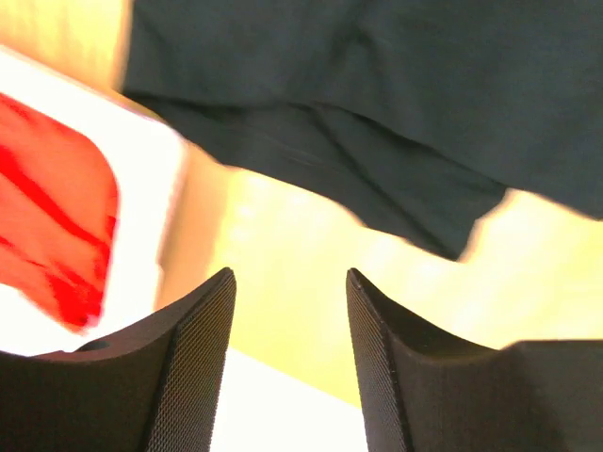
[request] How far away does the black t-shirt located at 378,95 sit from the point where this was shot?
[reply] about 0.210 meters
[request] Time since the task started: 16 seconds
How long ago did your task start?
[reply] 16 seconds ago
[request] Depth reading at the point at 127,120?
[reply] about 0.239 meters
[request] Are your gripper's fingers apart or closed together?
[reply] Apart
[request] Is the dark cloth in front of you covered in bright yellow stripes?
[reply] No, the dark cloth is plain, with no yellow stripes.
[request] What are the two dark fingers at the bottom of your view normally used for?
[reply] Gripping and picking up objects
